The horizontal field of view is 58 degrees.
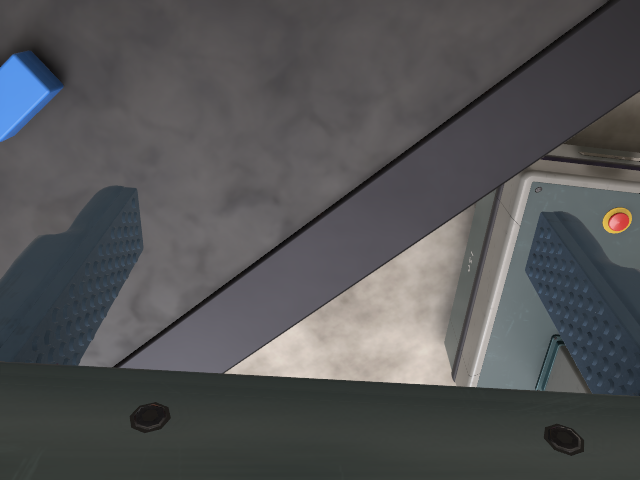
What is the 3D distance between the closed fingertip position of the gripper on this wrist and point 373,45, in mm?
235

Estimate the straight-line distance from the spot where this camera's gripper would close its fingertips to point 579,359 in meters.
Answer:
0.070

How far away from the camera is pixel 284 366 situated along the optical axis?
144.8 cm

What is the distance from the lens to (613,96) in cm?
36.6

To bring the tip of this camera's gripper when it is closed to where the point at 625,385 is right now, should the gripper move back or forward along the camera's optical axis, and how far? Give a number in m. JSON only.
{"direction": "back", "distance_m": 0.052}

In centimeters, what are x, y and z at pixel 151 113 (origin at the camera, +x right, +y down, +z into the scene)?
(-11.3, -8.5, 38.7)

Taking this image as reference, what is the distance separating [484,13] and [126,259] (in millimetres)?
292

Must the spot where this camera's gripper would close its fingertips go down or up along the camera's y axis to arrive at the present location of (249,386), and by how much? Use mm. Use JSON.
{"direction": "down", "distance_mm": 22}

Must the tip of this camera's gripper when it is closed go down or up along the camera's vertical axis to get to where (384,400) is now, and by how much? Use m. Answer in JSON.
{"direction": "down", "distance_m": 0.024}

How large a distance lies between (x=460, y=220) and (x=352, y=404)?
1.234 meters

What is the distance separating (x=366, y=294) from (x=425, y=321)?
6.29 inches

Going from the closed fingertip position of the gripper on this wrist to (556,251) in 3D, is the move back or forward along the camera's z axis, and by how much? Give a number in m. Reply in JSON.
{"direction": "back", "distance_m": 0.018}

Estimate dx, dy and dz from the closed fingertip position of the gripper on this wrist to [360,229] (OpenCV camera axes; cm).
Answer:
(2.4, -0.5, 24.7)

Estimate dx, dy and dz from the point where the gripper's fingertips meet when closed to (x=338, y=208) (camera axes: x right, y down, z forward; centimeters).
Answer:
(0.8, -1.9, 24.1)

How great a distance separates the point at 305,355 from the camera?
1.431m

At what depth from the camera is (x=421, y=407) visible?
7.4 centimetres

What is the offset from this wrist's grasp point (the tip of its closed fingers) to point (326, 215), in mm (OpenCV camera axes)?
(0, -14, 244)

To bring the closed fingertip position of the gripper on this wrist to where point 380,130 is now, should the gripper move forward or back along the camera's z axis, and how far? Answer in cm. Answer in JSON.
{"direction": "forward", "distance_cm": 22.2}

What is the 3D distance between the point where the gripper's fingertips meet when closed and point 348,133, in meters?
0.235

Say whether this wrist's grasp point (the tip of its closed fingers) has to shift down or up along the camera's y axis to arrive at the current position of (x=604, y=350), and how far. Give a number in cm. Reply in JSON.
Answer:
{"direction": "down", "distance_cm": 2.6}
